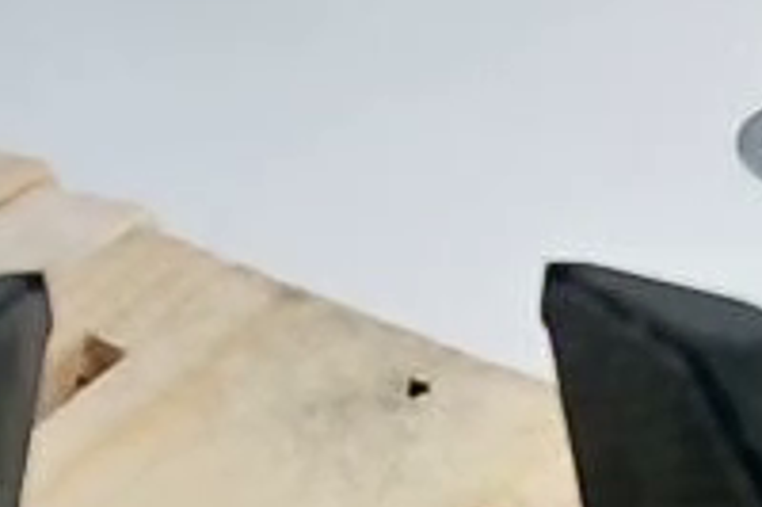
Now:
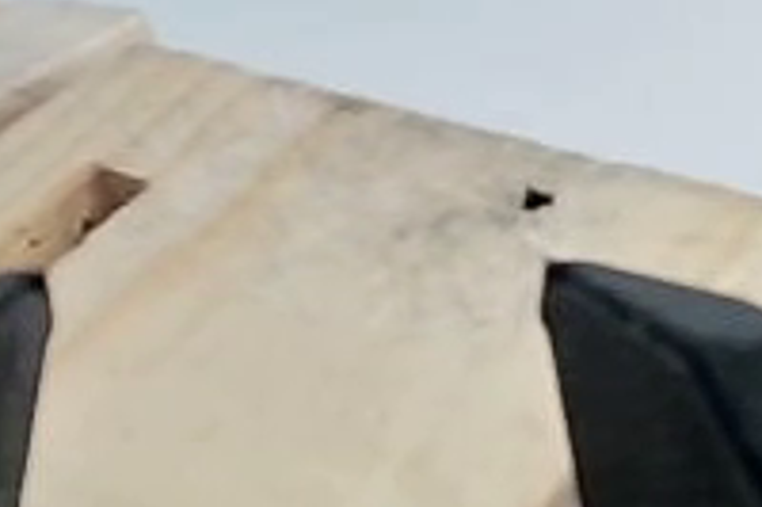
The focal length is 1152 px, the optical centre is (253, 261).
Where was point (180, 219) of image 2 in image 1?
[146, 385]
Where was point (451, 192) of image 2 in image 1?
[355, 377]
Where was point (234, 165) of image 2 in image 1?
[196, 342]
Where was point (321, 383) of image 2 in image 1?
out of view
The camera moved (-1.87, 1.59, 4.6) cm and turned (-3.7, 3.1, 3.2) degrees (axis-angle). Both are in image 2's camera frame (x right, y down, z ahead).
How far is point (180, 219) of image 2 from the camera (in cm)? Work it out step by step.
In image 1: (146, 385)
Lens distortion: small
With the camera's turn undone = (146, 385) rotated by (3.7, -3.1, -3.2) degrees = (89, 318)
Shift in y = 318 - 219 = 99 px
Pixels from centre = 318 - 261 = 57 px
Depth = (focal length * move down - pixels from centre * move ahead) / shift = (1152 * 1.59 - 57 * 4.6) / 99 = (1831.68 - 262.2) / 99 = 1569.48 / 99 = 15.9 cm
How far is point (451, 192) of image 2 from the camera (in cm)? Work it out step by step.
In image 1: (355, 377)
Lens distortion: small
With the camera's turn undone = (355, 377) rotated by (3.7, -3.1, -3.2) degrees = (296, 298)
Shift in x = 296 - 451 = -155 px
Pixels from centre = 296 - 253 = 43 px
Depth = (focal length * move right - pixels from centre * move ahead) / shift = (1152 * (-1.87) - 43 * 4.6) / (-155) = (-2154.24 - 197.8) / (-155) = -2352.04 / (-155) = 15.2 cm
